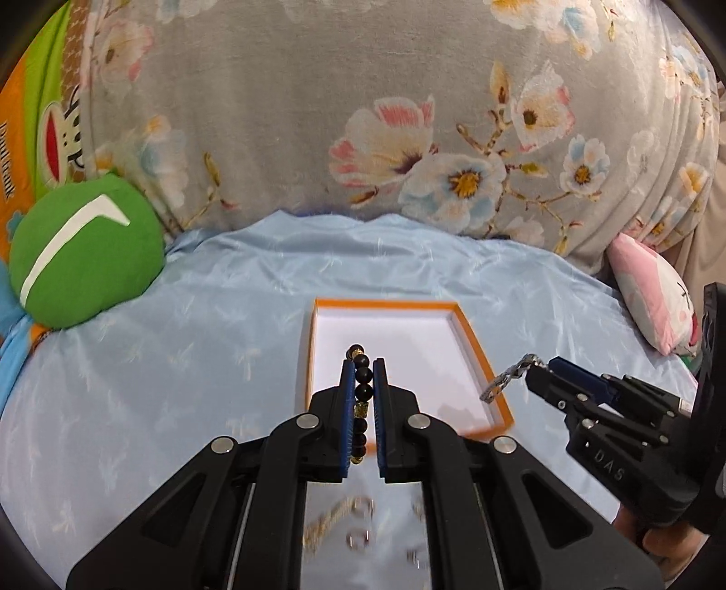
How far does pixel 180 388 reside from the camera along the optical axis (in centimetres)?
25.4

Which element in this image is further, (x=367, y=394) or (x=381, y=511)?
(x=381, y=511)

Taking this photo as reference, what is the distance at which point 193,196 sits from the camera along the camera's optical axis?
44.3cm

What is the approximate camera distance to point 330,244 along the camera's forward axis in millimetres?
470

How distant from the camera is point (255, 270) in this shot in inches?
17.10

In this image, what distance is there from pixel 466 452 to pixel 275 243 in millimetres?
461

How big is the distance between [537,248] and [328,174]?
0.527 metres

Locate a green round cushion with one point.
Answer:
(86, 254)

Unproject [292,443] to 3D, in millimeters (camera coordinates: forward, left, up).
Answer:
(69, 20, -42)

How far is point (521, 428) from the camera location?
0.259 meters

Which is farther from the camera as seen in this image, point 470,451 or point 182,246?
point 182,246

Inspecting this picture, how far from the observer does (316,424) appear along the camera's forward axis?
0.077m

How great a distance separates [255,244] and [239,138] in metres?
0.195

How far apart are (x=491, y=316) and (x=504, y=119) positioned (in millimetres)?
355

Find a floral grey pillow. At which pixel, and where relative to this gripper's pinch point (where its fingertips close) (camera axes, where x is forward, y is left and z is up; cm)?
(363, 114), offset (25.3, -0.1, 32.7)

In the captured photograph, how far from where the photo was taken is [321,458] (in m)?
0.069

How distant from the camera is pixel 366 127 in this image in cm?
40.1

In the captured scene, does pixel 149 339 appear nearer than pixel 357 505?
No

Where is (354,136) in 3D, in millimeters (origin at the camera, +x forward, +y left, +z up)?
(411, 15, 263)

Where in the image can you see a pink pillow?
(654, 295)
